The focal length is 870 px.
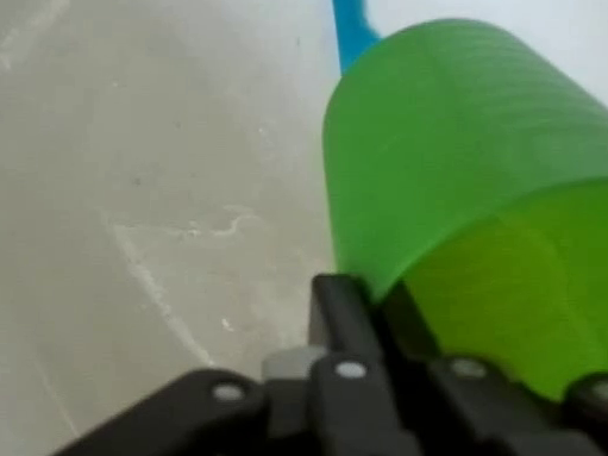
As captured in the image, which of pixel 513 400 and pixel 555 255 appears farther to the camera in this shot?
pixel 555 255

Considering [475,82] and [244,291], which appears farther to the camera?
[244,291]

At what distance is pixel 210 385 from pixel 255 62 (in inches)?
11.97

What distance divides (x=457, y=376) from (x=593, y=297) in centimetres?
8.5

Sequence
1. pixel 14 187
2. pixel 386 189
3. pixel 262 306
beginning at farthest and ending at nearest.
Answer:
pixel 14 187, pixel 262 306, pixel 386 189

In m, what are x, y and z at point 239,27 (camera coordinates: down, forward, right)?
(-0.094, 0.410, -0.031)

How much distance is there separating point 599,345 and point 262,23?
253 mm

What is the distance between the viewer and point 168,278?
40.9cm

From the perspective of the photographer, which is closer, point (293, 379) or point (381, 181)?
point (293, 379)

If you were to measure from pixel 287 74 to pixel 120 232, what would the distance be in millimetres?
110

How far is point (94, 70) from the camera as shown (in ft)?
1.415

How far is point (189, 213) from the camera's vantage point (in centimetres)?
40.9

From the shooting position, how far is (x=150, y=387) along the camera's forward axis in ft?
1.333

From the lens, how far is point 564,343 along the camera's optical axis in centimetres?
20.6

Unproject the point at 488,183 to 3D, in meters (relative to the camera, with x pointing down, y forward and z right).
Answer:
(-0.007, 0.155, 0.031)

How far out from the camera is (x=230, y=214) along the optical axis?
0.403m

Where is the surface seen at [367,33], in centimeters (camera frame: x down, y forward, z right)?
(-8.5, 38.9, 2.6)

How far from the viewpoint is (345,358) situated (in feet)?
0.435

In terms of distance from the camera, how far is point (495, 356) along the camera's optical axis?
21.0cm

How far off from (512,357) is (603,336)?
2.0 cm

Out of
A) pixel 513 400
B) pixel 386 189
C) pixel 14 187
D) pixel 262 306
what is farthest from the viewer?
pixel 14 187

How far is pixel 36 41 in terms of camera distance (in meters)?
0.442

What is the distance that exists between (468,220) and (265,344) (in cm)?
25.2
